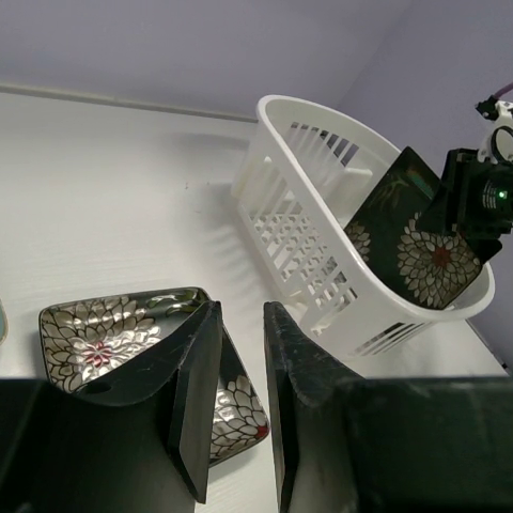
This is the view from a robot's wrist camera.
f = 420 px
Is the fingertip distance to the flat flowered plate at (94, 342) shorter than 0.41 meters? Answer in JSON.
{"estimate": true}
